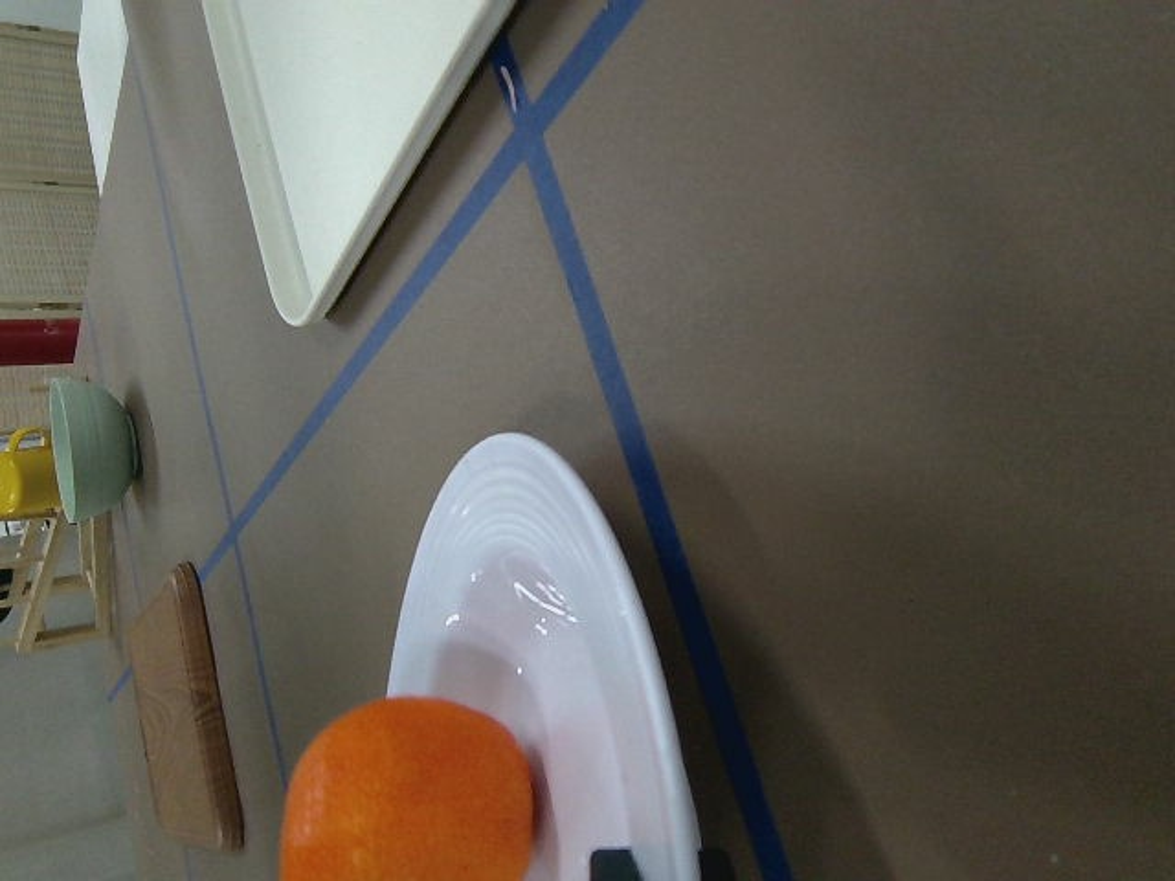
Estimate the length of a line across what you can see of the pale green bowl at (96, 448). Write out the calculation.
Real span ≈ 11.9 cm
Edge pixels: (85, 381), (104, 510)
Apparent span = √((104 − 85)² + (510 − 381)²) = 130 px
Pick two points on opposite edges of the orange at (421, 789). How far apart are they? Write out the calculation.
Real span ≈ 6.3 cm
Edge pixels: (289, 789), (531, 789)
Apparent span = 531 − 289 = 242 px
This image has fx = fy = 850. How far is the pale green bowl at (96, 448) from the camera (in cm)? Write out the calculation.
Depth = focal length × real span ÷ apparent span = 850 × 11.9 ÷ 130 = 77.8 cm
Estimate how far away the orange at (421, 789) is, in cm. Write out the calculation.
Depth = focal length × real span ÷ apparent span = 850 × 6.3 ÷ 242 = 22.1 cm
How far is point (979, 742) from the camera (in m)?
0.154
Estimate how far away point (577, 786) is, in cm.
21.5
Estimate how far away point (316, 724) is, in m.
0.457
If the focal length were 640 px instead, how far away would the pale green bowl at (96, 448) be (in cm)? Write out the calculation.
Depth = focal length × real span ÷ apparent span = 640 × 11.9 ÷ 130 = 58.6 cm
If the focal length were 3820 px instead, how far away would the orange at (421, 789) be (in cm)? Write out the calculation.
Depth = focal length × real span ÷ apparent span = 3820 × 6.3 ÷ 242 = 99.4 cm
